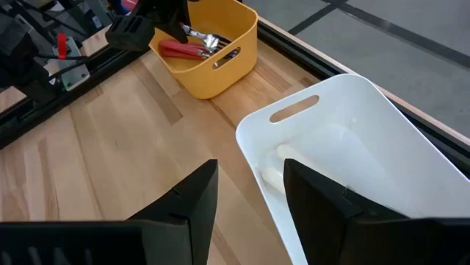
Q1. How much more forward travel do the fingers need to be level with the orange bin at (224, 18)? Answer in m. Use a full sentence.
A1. The gripper's remaining advance to be level with the orange bin at (224, 18) is 0.358 m.

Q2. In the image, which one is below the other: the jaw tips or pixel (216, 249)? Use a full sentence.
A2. Pixel (216, 249) appears below the jaw tips in the image.

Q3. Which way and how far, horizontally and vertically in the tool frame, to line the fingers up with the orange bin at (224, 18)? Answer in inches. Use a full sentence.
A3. In the gripper's own frame, pointing the fingers straight at the orange bin at (224, 18) calls for a shift of 1.1 in to the left and 3.7 in up.

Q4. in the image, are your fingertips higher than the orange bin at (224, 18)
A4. No.

